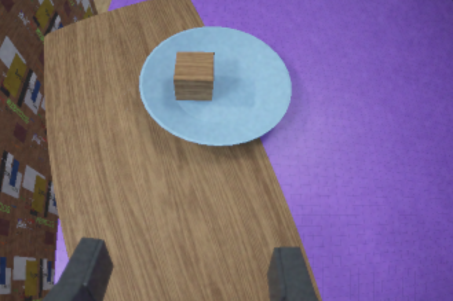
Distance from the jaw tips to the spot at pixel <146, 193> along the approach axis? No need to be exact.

15 cm

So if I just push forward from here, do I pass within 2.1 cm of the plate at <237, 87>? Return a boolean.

false

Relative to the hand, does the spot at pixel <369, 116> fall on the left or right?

right

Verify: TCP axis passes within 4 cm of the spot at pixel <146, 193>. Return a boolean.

false

